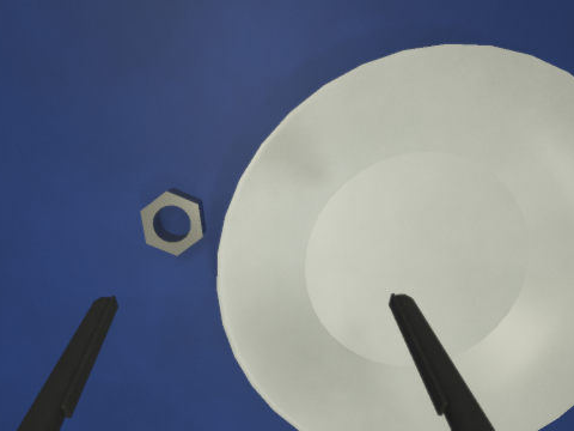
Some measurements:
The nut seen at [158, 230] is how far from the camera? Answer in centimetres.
16.0 cm.
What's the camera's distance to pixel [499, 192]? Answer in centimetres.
Estimated at 17.8 cm.
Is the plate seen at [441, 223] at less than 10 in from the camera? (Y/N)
Y
